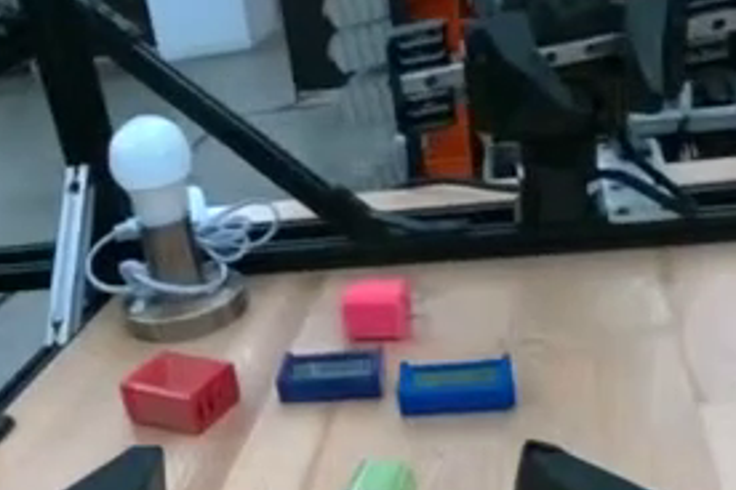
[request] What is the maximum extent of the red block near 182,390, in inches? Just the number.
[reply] 2.7
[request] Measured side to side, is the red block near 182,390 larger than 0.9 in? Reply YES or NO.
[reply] YES
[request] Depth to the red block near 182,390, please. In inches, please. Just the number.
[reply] 19.7
